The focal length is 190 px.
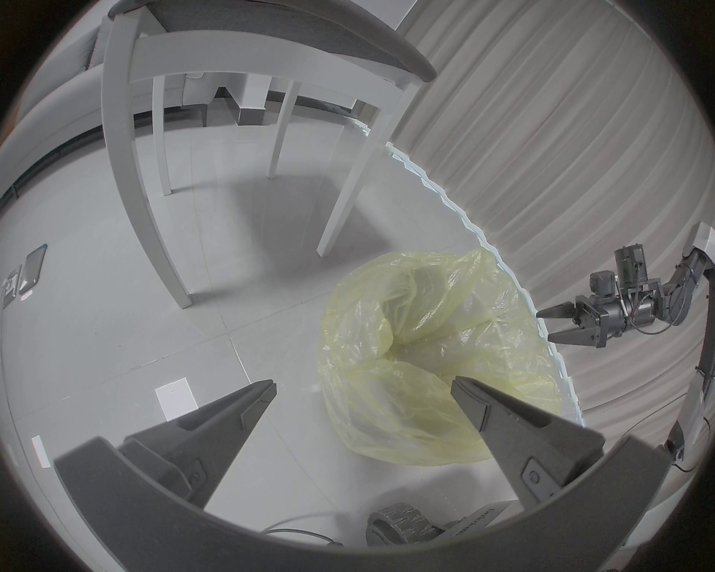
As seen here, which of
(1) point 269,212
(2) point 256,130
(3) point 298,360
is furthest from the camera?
(2) point 256,130

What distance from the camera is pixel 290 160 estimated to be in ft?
2.260

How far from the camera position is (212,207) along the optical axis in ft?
1.374

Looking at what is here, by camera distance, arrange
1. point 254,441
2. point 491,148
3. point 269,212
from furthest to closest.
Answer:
1. point 491,148
2. point 269,212
3. point 254,441

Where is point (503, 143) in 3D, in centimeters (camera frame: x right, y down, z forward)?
(92.3, -91.4, 86.1)

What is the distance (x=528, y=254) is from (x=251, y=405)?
4.912 feet

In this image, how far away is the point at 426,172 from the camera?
1.344 m

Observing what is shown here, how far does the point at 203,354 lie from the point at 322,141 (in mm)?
1175

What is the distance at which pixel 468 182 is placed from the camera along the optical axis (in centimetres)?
112.9

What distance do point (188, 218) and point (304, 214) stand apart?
32.3 cm

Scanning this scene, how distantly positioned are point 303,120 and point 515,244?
66.05 inches

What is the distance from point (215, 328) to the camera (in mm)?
298

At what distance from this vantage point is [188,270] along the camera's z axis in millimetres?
320

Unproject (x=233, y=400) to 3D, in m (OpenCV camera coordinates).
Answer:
(-0.050, 0.045, 0.062)

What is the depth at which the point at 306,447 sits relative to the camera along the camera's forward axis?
0.867 ft

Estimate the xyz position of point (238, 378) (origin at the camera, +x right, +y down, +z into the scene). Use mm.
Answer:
(-205, 156, 277)

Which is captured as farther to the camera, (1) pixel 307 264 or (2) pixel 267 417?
(1) pixel 307 264

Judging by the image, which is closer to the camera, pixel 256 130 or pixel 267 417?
pixel 267 417

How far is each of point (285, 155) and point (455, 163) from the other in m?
1.165

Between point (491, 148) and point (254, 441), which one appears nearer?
point (254, 441)

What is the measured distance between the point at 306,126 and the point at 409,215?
94.3cm

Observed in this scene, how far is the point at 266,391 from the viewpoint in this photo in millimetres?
82

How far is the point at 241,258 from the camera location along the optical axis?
15.36 inches
